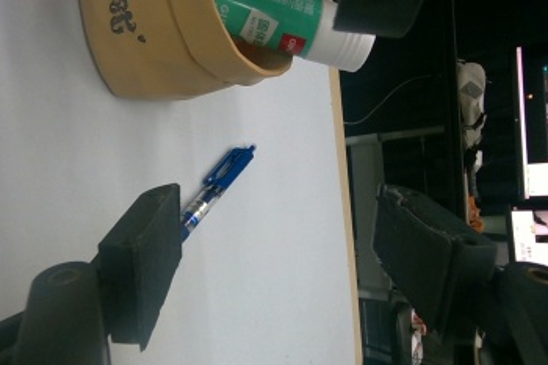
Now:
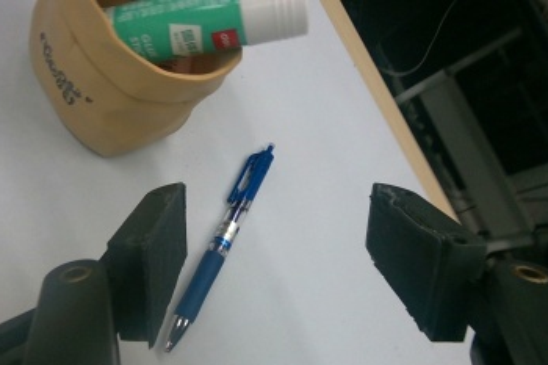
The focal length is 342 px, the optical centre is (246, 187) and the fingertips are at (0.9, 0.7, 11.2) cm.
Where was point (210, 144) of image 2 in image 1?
[206, 124]
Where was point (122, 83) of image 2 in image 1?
[191, 41]
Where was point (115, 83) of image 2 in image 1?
[183, 38]
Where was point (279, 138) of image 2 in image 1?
[259, 143]
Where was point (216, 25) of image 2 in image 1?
[292, 29]
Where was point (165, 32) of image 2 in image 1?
[246, 12]
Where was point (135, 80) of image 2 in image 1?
[204, 43]
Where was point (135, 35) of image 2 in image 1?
[217, 1]
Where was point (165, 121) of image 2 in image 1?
[197, 90]
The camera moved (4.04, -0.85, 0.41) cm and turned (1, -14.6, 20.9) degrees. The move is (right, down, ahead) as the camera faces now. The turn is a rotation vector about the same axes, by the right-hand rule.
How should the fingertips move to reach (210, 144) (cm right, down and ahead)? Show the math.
Same point in image 1: (206, 124)
Lens distortion: small
Without the rotation = (206, 124) rotated by (-1, 14.6, -20.9) degrees = (273, 133)
Shift in x = 273 - 210 = 63 px
Pixels from centre = 273 - 246 = 27 px
Depth = (focal length * move right - pixels from centre * move ahead) / shift = (342 * 4.04 - 27 * 0.41) / 63 = (1381.68 - 11.07) / 63 = 1370.61 / 63 = 21.8 cm
Right of the camera = (x - centre x) * depth / focal length = (210 - 246) * 21.8 / 342 = -2.3 cm
Down from the camera = (y - centre y) * depth / focal length = (144 - 187) * 21.8 / 342 = -2.7 cm
Offset = (right, down, depth) - fingertips = (-2.3, -2.7, 21.8) - (0.9, 0.7, 11.2) = (-3.2, -3.4, 10.6) cm
Would the fingertips close on that exact spot? no
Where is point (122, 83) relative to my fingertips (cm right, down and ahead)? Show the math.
Same point in image 1: (191, 41)
Lens distortion: small
Without the rotation = (191, 41) rotated by (-1, 14.6, -20.9) degrees = (231, 64)
Shift in x = 231 - 122 = 109 px
Pixels from centre = 231 - 246 = -15 px
Depth = (focal length * move right - pixels from centre * move ahead) / shift = (342 * 4.04 - (-15) * 0.41) / 109 = (1381.68 - (-6.15)) / 109 = 1387.83 / 109 = 12.7 cm
Right of the camera = (x - centre x) * depth / focal length = (122 - 246) * 12.7 / 342 = -4.6 cm
Down from the camera = (y - centre y) * depth / focal length = (83 - 187) * 12.7 / 342 = -3.9 cm
Offset = (right, down, depth) - fingertips = (-4.6, -3.9, 12.7) - (0.9, 0.7, 11.2) = (-5.5, -4.6, 1.5) cm
Would the fingertips close on that exact spot? no
